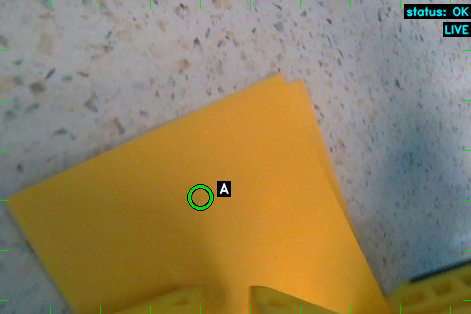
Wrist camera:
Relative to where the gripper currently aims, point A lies 0.9 cm left and 2.7 cm up.
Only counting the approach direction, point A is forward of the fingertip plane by 1.6 cm.
